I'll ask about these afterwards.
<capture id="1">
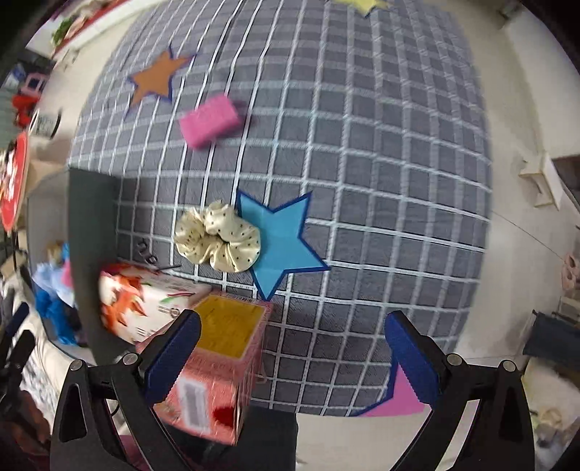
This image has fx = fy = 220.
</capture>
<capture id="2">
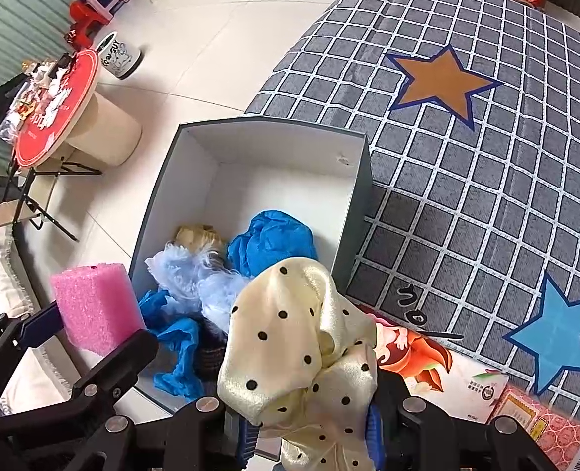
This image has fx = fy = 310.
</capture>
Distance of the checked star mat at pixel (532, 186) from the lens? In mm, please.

264 mm.

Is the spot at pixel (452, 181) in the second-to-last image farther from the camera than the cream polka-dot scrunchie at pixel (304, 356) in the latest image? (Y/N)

Y.

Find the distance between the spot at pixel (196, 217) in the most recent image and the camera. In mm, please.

373 mm.

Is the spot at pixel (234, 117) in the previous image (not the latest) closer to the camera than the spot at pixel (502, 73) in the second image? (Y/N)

Y.

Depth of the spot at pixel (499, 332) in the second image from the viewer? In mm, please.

244 mm.

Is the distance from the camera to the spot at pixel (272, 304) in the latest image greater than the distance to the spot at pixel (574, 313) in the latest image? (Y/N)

N.

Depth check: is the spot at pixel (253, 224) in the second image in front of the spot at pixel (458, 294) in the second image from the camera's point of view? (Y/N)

N.

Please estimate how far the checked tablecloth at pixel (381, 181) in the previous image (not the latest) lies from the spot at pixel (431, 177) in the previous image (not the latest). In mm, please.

73 mm.

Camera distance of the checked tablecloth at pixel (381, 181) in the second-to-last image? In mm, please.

243 mm.

